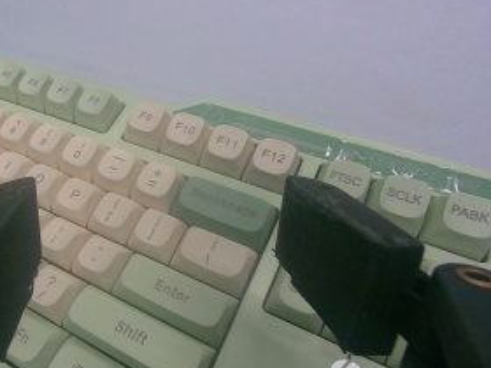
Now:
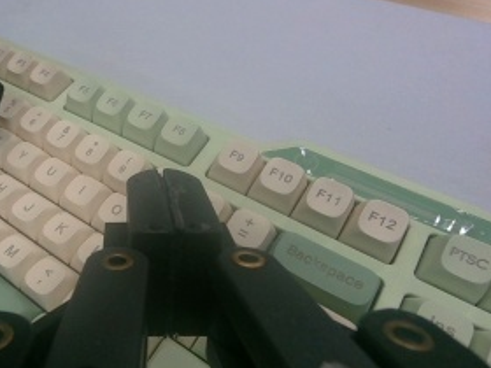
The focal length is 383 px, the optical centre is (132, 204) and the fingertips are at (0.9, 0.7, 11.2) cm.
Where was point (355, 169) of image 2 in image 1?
[255, 116]
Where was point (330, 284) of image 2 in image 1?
[229, 217]
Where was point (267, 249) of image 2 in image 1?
[176, 196]
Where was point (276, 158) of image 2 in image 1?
[180, 114]
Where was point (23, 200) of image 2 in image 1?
out of view
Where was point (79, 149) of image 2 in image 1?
[4, 129]
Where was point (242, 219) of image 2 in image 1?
[151, 172]
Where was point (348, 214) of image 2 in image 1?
[247, 156]
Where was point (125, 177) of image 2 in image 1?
[46, 148]
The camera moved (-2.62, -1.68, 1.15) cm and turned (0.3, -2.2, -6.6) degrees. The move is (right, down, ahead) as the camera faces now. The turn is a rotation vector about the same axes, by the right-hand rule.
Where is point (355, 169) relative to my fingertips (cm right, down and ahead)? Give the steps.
Match in image 1: (255, 116)
Lens distortion: small
Corrected for the turn = (255, 116) rotated by (-0.3, 2.2, 6.6) degrees = (281, 133)
Disparity in x = 281 - 355 = -74 px
Pixels from centre = 281 - 132 = 149 px
Depth = (focal length * move right - pixels from centre * move ahead) / disparity = (383 * (-2.62) - 149 * 1.15) / (-74) = (-1003.46 - 171.35) / (-74) = -1174.81 / (-74) = 15.9 cm
Right of the camera = (x - centre x) * depth / focal length = (355 - 132) * 15.9 / 383 = 9.3 cm
Down from the camera = (y - centre y) * depth / focal length = (169 - 204) * 15.9 / 383 = -1.5 cm
Offset = (right, down, depth) - fingertips = (9.3, -1.5, 15.9) - (0.9, 0.7, 11.2) = (8.4, -2.2, 4.7) cm
Is that point where the fingertips would close? no
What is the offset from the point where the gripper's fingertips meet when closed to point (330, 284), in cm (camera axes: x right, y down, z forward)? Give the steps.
Match in image 1: (229, 217)
Lens distortion: small
Corrected for the turn = (229, 217) rotated by (-0.3, 2.2, 6.6) degrees = (243, 231)
Disparity in x = 243 - 330 = -87 px
Pixels from centre = 243 - 132 = 111 px
Depth = (focal length * move right - pixels from centre * move ahead) / disparity = (383 * (-2.62) - 111 * 1.15) / (-87) = (-1003.46 - 127.65) / (-87) = -1131.11 / (-87) = 13.0 cm
Right of the camera = (x - centre x) * depth / focal length = (330 - 132) * 13.0 / 383 = 6.7 cm
Down from the camera = (y - centre y) * depth / focal length = (284 - 204) * 13.0 / 383 = 2.7 cm
Offset = (right, down, depth) - fingertips = (6.7, 2.7, 13.0) - (0.9, 0.7, 11.2) = (5.8, 2.0, 1.8) cm
Is that point where the fingertips would close? no
